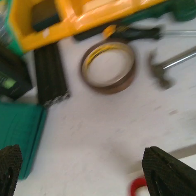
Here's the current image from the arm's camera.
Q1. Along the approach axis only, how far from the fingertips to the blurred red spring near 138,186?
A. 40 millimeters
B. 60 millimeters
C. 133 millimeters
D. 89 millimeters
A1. B

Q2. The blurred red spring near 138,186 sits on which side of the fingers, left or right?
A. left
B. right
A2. B

